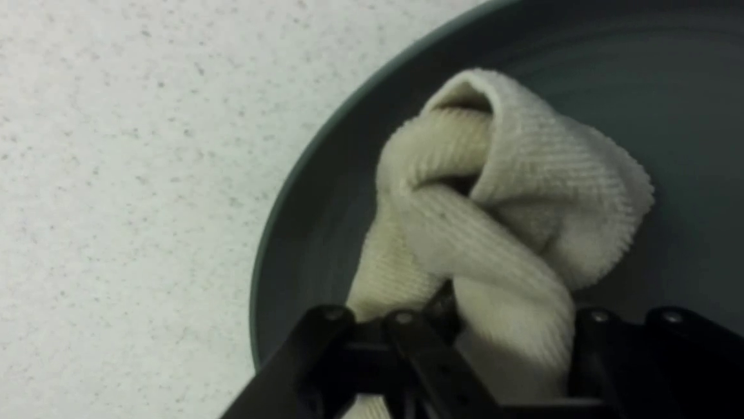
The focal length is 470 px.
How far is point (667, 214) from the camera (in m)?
0.16
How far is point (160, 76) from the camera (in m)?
0.17
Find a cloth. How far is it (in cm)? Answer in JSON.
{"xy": [531, 188], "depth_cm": 12.3}
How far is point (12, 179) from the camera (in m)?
0.20
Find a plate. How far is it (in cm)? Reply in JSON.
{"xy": [724, 148], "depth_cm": 14.9}
